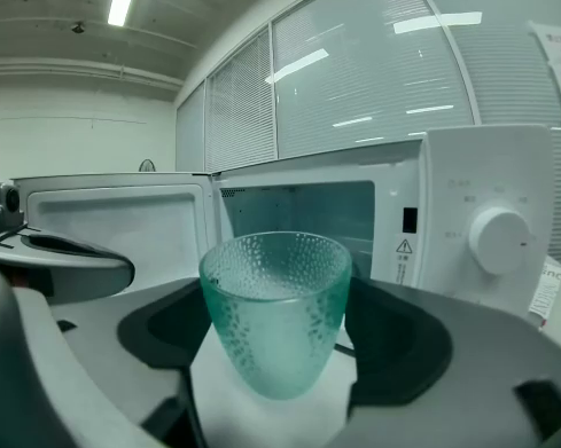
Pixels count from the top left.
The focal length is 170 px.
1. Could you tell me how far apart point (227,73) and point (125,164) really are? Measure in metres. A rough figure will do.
Going straight from point (227,73) to point (125,164) covers 2.14 m.
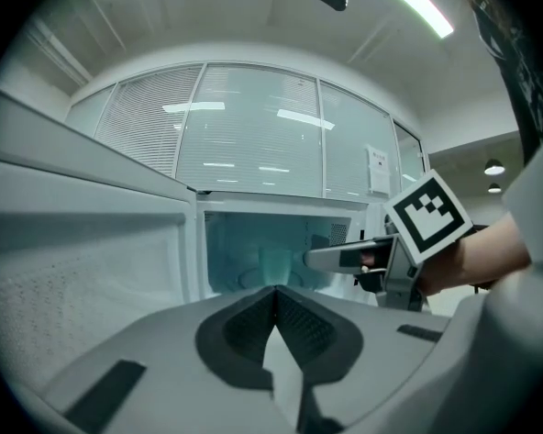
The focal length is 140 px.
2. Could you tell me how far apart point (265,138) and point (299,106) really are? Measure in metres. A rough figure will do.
Going straight from point (265,138) to point (299,106) covers 0.45 m.
